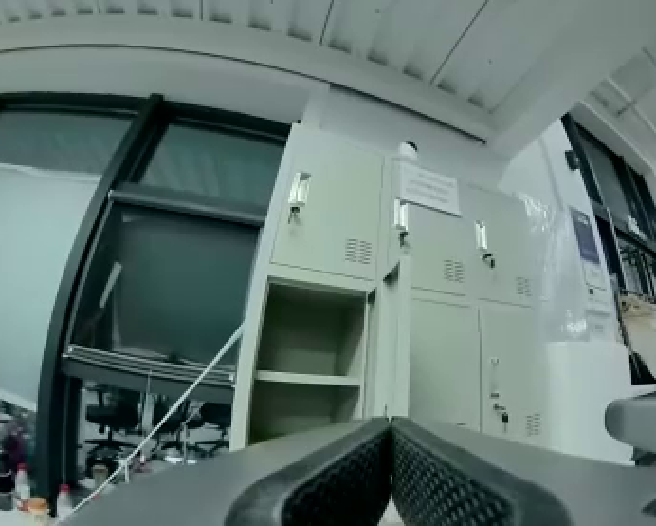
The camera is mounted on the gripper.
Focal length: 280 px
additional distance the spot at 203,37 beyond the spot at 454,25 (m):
0.21
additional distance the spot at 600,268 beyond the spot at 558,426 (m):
0.91
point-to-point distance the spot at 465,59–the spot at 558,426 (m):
1.88
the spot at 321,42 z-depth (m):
1.49
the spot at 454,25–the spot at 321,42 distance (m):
0.76
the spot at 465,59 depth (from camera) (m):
1.36
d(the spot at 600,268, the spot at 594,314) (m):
0.43
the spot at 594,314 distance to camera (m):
1.40
